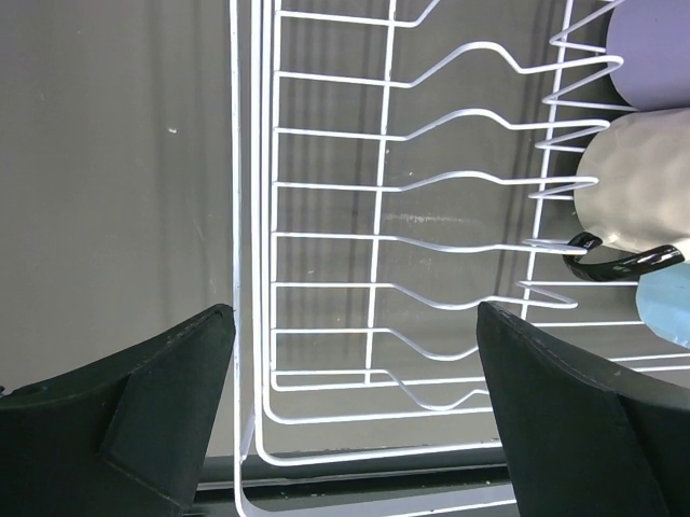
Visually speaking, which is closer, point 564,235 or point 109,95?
point 109,95

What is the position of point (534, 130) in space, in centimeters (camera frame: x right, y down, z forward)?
(12.4, -8.7, 28.3)

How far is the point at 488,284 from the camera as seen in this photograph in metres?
0.307

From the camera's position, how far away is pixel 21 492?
60 mm

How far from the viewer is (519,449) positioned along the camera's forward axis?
0.110 m

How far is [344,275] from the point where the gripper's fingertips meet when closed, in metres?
0.136

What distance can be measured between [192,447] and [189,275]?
0.558 ft

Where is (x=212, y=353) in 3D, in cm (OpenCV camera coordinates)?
(-4.2, 2.9, 12.9)

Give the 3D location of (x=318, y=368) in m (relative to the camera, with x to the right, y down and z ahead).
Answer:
(-0.023, 0.078, 0.300)

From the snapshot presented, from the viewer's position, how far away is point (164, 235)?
25.8 cm

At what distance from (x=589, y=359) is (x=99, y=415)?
0.328 ft

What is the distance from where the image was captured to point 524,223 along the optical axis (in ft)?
0.982

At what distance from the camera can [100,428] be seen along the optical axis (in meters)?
0.074

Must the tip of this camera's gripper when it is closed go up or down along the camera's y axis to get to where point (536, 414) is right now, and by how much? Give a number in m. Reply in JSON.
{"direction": "down", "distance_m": 0.018}

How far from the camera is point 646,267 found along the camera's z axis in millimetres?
217

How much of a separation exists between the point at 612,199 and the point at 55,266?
333mm

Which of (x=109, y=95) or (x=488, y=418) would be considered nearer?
(x=109, y=95)

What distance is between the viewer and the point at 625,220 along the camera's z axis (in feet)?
0.779

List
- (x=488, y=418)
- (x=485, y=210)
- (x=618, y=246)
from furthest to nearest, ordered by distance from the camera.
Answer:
(x=488, y=418) > (x=485, y=210) > (x=618, y=246)

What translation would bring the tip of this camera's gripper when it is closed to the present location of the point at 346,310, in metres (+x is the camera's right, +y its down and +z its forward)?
(-0.004, 0.017, 0.143)

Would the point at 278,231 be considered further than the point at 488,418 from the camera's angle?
No

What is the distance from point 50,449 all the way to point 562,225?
0.318 m

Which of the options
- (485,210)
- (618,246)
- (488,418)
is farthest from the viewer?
(488,418)

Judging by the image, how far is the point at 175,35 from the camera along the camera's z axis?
0.759ft

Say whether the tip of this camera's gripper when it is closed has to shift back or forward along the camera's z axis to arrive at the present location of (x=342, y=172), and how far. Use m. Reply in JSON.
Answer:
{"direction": "forward", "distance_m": 0.118}

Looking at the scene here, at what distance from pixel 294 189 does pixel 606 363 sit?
0.207m

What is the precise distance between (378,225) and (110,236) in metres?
0.166
